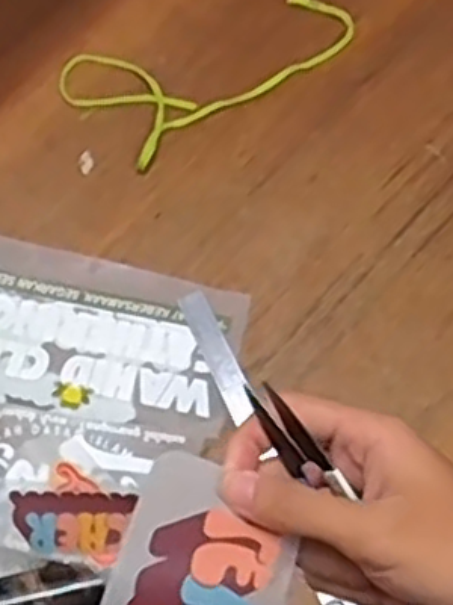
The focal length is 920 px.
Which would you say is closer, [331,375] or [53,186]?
[331,375]

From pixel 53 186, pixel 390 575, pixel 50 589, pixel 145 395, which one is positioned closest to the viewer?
pixel 390 575

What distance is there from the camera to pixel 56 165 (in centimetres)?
90.4

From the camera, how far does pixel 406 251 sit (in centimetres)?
87.3

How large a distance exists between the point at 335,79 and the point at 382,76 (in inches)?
1.89

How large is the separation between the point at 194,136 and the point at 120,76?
4.25 inches

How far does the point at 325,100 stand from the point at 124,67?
206 millimetres

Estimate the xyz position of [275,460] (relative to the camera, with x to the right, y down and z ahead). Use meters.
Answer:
(0.020, 0.065, 0.370)

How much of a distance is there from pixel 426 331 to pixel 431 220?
0.129 meters

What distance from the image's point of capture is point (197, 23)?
100.4 cm

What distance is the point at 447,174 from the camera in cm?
91.8

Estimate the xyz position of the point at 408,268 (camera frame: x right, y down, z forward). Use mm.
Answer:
(169, -30, 863)

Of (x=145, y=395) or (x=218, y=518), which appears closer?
(x=218, y=518)

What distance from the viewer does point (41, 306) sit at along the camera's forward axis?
83.8 cm

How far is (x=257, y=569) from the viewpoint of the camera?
1.117ft

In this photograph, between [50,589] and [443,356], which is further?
[443,356]

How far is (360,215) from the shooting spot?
888 mm

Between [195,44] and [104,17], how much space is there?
10.1 cm

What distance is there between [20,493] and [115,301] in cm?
21.4

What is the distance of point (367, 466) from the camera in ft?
1.157

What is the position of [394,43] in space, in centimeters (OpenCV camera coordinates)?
(17.2, -26.1, 97.5)

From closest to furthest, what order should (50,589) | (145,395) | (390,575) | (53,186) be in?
(390,575) → (50,589) → (145,395) → (53,186)

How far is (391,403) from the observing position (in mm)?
804
